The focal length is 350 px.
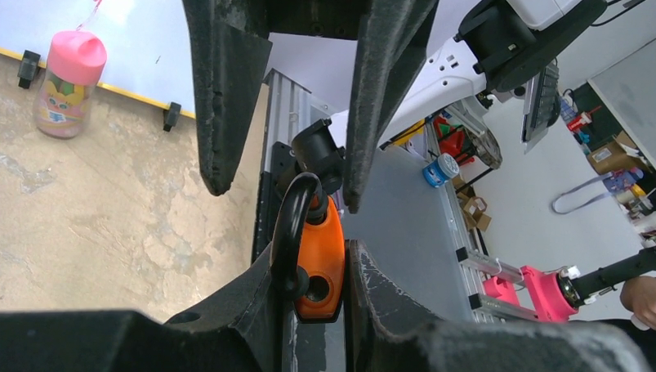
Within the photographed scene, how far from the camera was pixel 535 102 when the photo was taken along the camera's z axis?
2.033 feet

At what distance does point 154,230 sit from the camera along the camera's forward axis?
415 millimetres

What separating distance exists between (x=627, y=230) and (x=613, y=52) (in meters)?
1.40

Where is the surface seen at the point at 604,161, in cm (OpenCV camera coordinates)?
(200.3, -17.7, 244.6)

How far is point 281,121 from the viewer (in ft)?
2.18

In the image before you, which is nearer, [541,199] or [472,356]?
[472,356]

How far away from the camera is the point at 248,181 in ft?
1.78

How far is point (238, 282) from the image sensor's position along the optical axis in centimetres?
9.6

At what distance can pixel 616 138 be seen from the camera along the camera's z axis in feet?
8.10

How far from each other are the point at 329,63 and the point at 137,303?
1.802 ft

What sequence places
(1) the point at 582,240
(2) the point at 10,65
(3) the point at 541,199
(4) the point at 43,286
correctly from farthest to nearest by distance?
(3) the point at 541,199
(1) the point at 582,240
(2) the point at 10,65
(4) the point at 43,286

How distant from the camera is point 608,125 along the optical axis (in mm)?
2556

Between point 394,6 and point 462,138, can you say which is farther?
point 462,138

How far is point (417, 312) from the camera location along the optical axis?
0.07m

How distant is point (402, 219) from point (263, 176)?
13.10 inches

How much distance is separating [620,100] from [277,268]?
3.36 metres

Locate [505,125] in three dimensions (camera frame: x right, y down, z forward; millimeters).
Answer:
(1547, -527, 2998)

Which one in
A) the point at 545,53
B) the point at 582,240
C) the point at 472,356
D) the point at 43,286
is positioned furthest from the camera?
the point at 582,240

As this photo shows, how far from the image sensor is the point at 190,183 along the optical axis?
47.8cm

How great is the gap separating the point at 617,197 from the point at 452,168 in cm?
218.2

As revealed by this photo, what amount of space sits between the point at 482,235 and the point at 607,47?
170.2 cm

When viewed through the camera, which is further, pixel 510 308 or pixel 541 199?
pixel 541 199

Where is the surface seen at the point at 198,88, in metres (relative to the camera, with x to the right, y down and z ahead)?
(-0.034, -0.025, 0.093)
